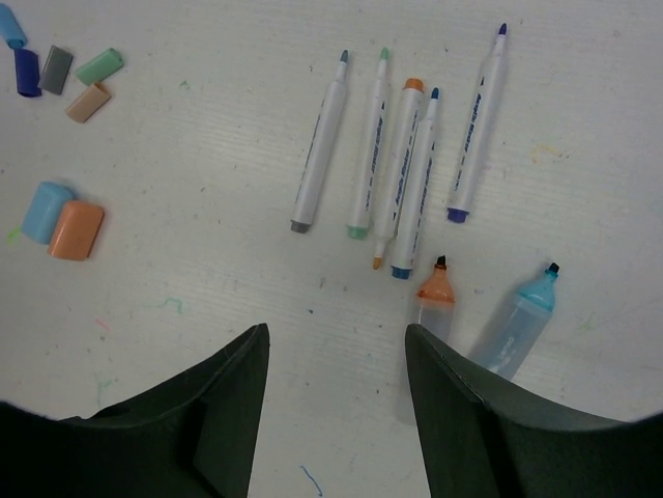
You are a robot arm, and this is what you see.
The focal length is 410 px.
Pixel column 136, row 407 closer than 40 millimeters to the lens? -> no
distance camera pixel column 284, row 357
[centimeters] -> 26.9 centimeters
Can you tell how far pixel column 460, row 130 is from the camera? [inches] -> 9.3 inches
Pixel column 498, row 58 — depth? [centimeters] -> 22.7 centimeters
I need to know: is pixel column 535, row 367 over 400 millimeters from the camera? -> no
